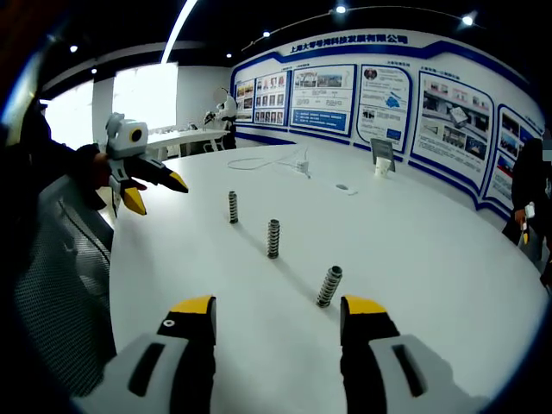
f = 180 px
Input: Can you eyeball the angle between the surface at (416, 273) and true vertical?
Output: 90°.
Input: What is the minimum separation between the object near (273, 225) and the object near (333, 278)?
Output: 8.7cm.
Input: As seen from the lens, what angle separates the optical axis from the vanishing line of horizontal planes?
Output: 28°.
